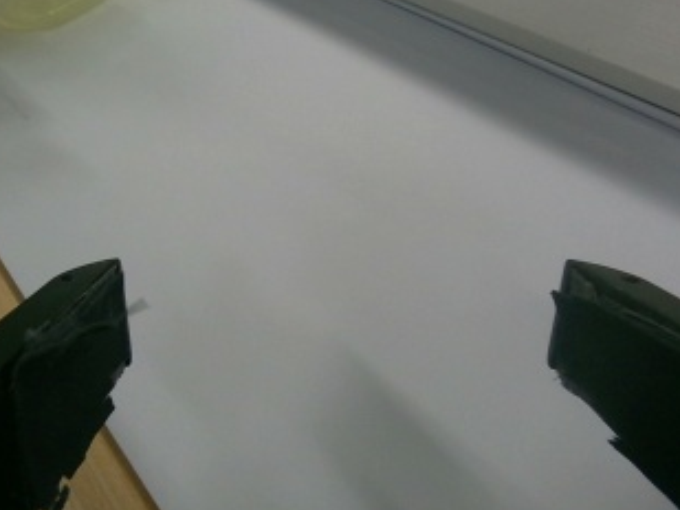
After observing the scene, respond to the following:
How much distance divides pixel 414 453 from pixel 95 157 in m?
0.186

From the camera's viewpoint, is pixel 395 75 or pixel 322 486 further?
pixel 395 75

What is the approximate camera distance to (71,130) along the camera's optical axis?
0.223 metres

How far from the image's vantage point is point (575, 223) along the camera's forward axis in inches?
7.50

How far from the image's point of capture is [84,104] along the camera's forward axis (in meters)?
0.234

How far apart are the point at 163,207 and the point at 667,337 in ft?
0.579

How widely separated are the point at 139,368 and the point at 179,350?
0.047 ft

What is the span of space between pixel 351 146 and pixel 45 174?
141 millimetres

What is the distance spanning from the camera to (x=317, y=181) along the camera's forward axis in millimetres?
205

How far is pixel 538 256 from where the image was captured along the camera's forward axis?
0.599 feet

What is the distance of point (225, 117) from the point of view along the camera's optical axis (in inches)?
8.95

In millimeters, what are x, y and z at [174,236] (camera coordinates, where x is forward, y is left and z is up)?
(189, 67, 8)

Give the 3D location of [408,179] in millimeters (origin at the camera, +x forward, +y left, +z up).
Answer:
(204, -28, 32)

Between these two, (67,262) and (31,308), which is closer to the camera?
(31,308)

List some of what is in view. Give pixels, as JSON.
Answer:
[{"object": "blurred green container", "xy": [38, 1]}]

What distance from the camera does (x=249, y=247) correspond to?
0.610 feet

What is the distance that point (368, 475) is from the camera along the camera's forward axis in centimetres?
14.2
